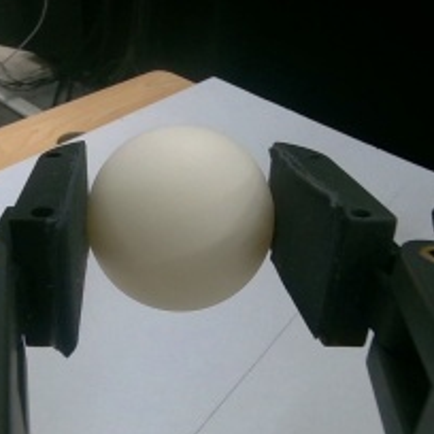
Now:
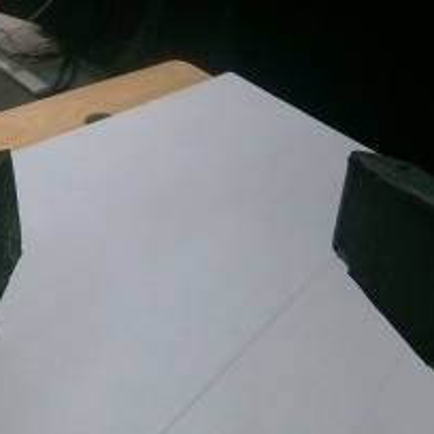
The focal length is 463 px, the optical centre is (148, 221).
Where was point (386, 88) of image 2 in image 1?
[386, 80]
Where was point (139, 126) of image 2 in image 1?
[113, 142]
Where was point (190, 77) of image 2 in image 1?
[171, 86]
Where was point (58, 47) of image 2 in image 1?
[52, 72]
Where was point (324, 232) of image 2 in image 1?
hidden
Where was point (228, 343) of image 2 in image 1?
[213, 384]
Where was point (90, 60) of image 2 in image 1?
[84, 82]
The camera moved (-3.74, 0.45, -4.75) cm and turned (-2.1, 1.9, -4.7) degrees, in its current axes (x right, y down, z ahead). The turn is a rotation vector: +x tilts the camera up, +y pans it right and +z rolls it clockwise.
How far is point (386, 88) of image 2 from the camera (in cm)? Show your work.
Same point in image 1: (386, 80)
Lens distortion: small
Without the rotation = (386, 80) rotated by (2.1, -1.9, 4.7) degrees = (381, 83)
Shift in x = 381 - 386 = -5 px, too small to triangulate
Depth ~ 118.9 cm
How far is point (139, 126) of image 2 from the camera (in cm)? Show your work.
Same point in image 1: (113, 142)
Lens distortion: small
Without the rotation = (113, 142) rotated by (2.1, -1.9, 4.7) degrees = (105, 121)
Shift in x = 105 - 139 = -34 px
Pixels from centre = 105 - 148 = -43 px
Depth = (focal length * move right - pixels from centre * move ahead) / shift = (463 * (-3.74) - (-43) * (-4.75)) / (-34) = (-1731.62 - 204.25) / (-34) = -1935.87 / (-34) = 56.9 cm
